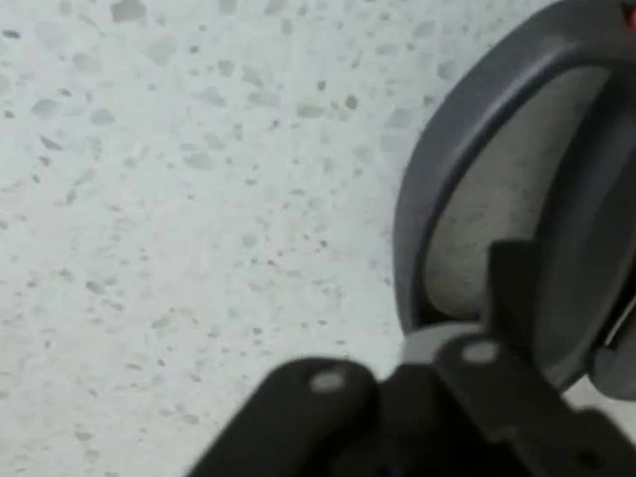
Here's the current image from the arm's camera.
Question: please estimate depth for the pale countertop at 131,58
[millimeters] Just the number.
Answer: 174

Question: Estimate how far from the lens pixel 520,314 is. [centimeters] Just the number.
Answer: 13.3

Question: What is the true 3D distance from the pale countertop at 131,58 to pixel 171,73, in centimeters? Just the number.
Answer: 0.7

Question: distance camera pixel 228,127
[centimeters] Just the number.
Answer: 18.5

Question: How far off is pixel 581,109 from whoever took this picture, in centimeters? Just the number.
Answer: 17.9

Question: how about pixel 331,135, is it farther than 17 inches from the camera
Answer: no

